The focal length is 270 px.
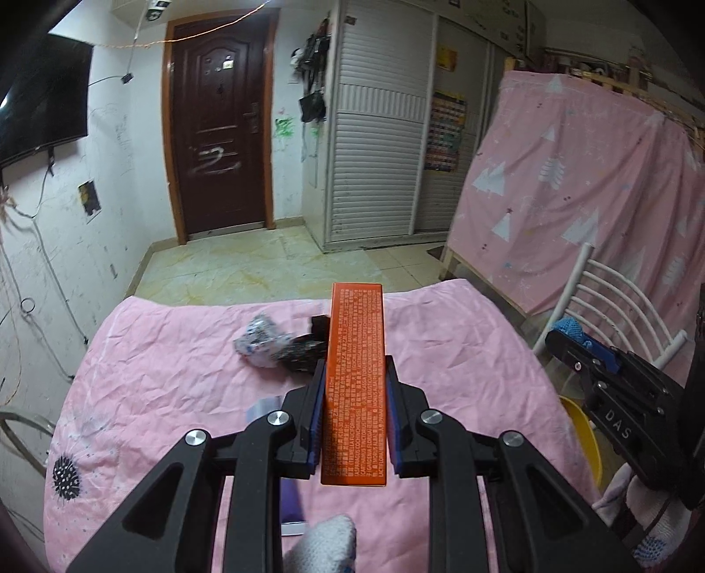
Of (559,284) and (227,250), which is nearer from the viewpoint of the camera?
(559,284)

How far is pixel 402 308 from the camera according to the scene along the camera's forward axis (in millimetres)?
342

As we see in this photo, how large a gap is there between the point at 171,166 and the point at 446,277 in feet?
7.451

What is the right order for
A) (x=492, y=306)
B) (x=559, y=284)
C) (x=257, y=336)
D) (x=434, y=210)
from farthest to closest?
(x=434, y=210) > (x=559, y=284) > (x=492, y=306) > (x=257, y=336)

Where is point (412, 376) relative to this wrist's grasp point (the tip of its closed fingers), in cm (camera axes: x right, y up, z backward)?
(6.1, -4.3, -13.7)

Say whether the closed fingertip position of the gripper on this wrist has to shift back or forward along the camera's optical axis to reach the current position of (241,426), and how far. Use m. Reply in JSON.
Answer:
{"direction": "forward", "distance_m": 0.076}

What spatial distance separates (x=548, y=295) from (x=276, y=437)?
4.632 ft

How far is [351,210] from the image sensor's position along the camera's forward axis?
1860mm

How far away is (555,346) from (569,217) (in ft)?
4.198

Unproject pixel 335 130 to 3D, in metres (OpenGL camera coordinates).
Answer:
(-0.116, 1.065, -1.459)

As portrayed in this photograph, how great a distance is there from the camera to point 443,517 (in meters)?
0.042

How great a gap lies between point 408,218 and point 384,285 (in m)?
0.713

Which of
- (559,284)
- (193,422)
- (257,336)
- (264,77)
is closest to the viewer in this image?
(193,422)

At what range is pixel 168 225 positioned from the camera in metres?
1.879

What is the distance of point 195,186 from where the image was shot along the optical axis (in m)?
1.835

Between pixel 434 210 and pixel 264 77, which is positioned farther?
pixel 434 210

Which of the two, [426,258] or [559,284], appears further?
[426,258]

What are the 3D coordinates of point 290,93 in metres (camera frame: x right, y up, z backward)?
(-0.504, 1.631, -1.635)

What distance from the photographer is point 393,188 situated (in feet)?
6.143

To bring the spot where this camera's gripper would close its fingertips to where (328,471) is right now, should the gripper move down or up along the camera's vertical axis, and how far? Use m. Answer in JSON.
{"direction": "down", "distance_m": 0.027}

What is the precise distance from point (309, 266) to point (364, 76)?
1362 mm

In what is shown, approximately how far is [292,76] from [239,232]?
143.5 cm

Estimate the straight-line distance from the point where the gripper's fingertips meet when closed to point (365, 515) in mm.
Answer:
129

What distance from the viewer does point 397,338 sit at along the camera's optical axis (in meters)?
0.310

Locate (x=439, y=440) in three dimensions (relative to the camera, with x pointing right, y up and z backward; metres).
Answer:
(0.024, -0.040, -0.067)

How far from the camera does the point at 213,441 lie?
2.61 inches

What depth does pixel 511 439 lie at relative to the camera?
2.40 inches
